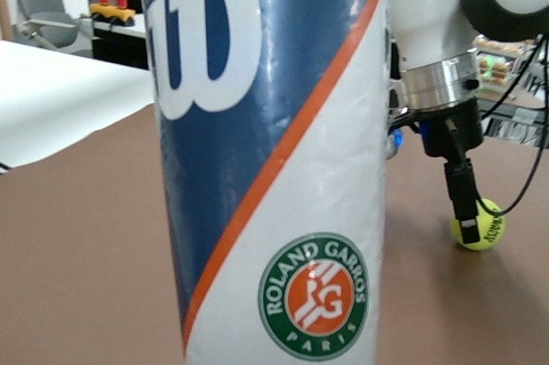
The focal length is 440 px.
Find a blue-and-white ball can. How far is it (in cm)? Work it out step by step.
Pixel: (280, 254)
Edges: (172, 242), (381, 242)
Span in the image = 381 - 172 = 209 px
True span ≈ 5.4 cm
Depth = focal length × true span / span in the image = 440 × 5.4 / 209 = 11.4 cm
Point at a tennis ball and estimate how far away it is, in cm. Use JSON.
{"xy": [482, 226], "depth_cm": 55.5}
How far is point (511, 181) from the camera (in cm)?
86.5
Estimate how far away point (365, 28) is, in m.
0.10
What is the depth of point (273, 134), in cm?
9.9
